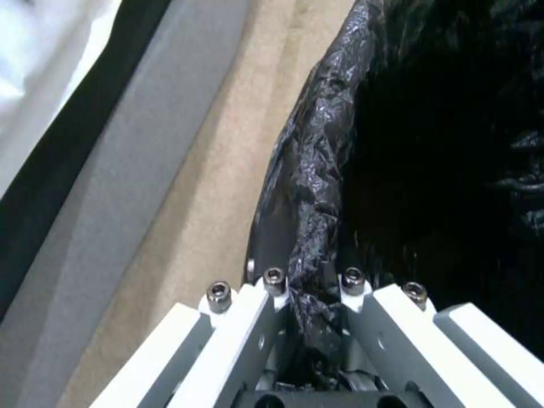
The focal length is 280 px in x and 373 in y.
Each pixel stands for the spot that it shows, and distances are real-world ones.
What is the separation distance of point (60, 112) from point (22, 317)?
0.216 metres

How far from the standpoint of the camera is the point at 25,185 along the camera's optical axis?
0.948ft

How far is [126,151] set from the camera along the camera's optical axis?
448 mm

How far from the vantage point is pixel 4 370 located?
14.07 inches

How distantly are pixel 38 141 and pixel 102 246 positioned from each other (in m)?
0.193

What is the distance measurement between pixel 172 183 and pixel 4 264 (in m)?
0.309

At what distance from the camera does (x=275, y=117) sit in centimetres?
60.1

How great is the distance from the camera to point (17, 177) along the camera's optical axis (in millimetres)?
277

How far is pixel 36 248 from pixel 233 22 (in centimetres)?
55.3

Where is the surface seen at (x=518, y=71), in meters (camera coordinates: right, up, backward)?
(0.145, 0.060, -0.162)

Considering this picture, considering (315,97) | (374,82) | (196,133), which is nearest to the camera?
(315,97)

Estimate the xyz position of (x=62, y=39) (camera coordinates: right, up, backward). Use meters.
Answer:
(-0.206, 0.122, -0.266)

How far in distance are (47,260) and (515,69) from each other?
0.511m

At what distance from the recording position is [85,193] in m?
0.400

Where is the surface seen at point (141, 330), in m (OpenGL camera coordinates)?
(-0.225, -0.158, -0.466)

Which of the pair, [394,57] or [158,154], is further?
[158,154]

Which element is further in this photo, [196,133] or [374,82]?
[196,133]

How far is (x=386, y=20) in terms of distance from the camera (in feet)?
0.475

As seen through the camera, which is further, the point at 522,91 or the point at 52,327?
the point at 52,327

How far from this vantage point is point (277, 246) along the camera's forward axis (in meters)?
0.106

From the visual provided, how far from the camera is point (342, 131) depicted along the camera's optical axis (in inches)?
4.61

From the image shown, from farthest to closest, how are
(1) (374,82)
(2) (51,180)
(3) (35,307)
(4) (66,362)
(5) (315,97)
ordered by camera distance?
(4) (66,362) > (3) (35,307) > (2) (51,180) > (1) (374,82) > (5) (315,97)

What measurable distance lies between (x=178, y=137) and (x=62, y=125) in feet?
0.833
